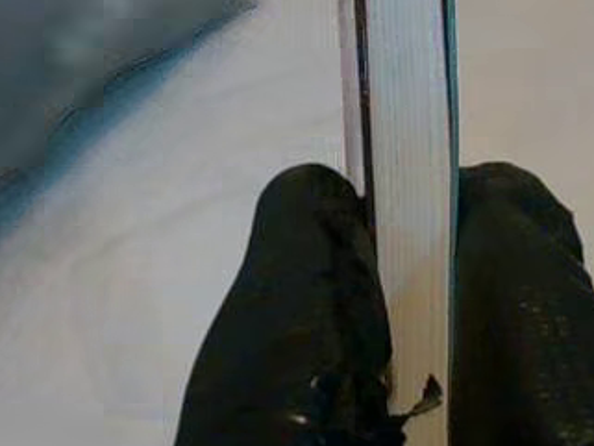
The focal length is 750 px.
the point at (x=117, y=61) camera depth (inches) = 16.6
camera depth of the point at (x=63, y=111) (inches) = 15.8
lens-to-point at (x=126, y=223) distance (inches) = 15.4
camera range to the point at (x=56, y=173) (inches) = 16.9
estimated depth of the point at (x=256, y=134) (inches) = 17.0
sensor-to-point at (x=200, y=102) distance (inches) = 18.3
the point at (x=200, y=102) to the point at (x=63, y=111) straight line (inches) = 3.6
